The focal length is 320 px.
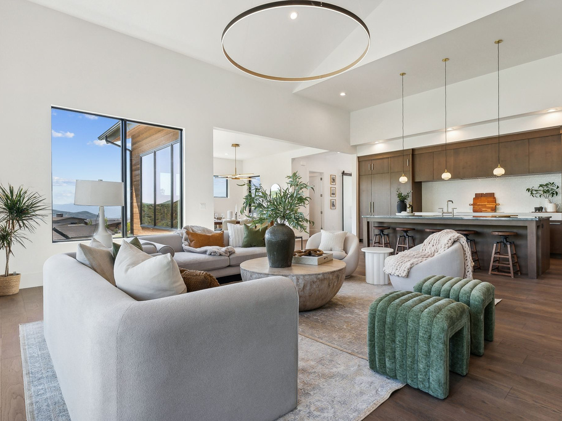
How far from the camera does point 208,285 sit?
1.76m

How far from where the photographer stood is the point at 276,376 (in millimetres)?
1525

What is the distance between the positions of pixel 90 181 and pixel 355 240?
11.4 feet

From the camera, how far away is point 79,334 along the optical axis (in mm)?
1245

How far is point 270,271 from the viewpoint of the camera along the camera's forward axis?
3.05m

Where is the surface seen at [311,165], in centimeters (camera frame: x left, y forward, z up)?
(-107, 1100, 156)

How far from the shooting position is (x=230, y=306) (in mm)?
1319

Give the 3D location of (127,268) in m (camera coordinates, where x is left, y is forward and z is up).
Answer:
(0.73, 1.57, -0.28)

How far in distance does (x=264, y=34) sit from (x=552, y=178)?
6.38 m

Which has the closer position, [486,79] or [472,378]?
[472,378]

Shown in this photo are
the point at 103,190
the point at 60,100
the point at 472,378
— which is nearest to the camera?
the point at 472,378

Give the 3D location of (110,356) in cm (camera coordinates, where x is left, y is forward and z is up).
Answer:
(56, 108, -48)

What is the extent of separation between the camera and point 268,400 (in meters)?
1.51

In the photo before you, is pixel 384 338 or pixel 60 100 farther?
pixel 60 100

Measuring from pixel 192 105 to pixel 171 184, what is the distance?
1497mm

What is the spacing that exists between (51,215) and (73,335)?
4.08m

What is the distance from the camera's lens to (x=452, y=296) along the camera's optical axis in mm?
2305

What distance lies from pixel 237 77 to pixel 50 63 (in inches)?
123

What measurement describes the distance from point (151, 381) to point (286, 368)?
26.2 inches

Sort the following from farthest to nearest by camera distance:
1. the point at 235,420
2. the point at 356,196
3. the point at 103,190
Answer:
the point at 356,196
the point at 103,190
the point at 235,420

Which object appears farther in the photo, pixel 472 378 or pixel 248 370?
pixel 472 378

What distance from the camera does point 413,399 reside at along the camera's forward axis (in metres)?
1.75

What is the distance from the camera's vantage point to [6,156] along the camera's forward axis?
4.27m
